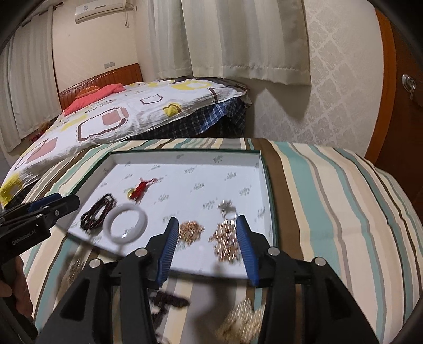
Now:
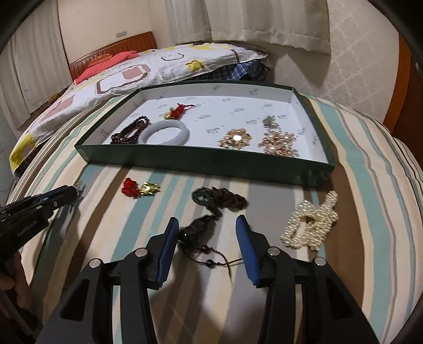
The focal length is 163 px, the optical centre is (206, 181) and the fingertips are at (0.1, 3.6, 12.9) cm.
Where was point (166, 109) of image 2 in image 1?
[131, 182]
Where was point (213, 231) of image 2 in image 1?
[161, 321]
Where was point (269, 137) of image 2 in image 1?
[220, 232]
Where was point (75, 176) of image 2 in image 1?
[55, 250]
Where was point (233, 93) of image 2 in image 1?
[197, 160]
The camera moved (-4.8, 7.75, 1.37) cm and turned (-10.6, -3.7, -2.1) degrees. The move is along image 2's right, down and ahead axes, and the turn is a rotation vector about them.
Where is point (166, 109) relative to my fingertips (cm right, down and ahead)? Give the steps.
In image 1: (131, 182)
Lens distortion: too large to triangulate
Depth ≈ 27.3 cm
Right of the camera ≈ -7.2 cm
Down from the camera ≈ -13.2 cm
From the fingertips = (right, down, depth) − fingertips = (-7.2, -13.2, 27.3) − (0.1, 3.6, 12.9) = (-7.3, -16.8, 14.4) cm
Between the fingers? no
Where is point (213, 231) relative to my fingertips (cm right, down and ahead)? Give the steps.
In image 1: (161, 321)
Lens distortion: too large to triangulate
Depth ≈ 12.6 cm
Right of the camera = (x − centre x) × depth ÷ focal length = (213 − 206) × 12.6 ÷ 163 = 0.5 cm
Down from the camera = (y − centre y) × depth ÷ focal length = (231 − 181) × 12.6 ÷ 163 = 3.9 cm
From the fingertips = (right, down, depth) − fingertips = (0.5, 3.9, 12.6) − (0.1, 3.6, 12.9) = (0.4, 0.3, -0.3) cm
Between the fingers? yes
